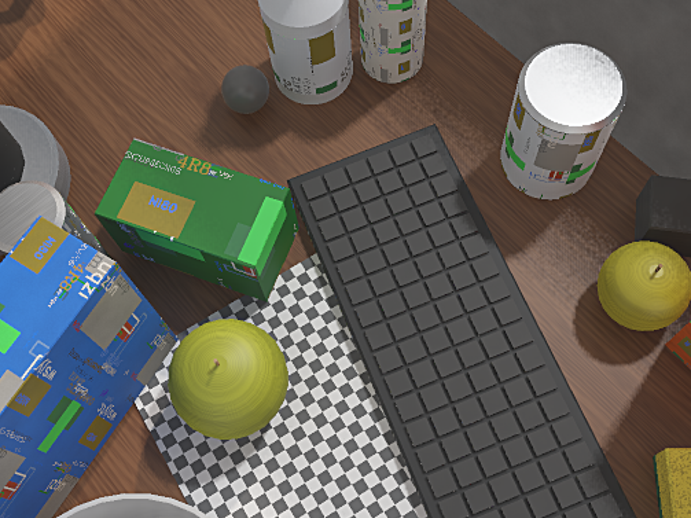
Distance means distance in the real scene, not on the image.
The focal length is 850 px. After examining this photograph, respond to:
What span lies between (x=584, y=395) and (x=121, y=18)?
51.2 cm

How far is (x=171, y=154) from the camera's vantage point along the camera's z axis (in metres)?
0.627

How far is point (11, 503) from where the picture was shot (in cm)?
53.5

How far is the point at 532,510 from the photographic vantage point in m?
0.576

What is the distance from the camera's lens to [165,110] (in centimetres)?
72.8

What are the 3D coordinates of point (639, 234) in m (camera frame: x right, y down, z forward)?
(0.223, -0.019, 0.648)

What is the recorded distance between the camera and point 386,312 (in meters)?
0.633

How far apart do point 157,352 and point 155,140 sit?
0.638 ft

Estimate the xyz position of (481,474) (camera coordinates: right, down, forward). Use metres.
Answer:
(0.094, 0.150, 0.588)

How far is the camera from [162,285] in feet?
2.191

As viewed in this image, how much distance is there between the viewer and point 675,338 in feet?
2.006

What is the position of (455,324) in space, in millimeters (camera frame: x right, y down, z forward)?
(81, 49, 627)

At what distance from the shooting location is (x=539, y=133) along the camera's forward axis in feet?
1.954

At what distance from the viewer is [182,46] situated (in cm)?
75.2
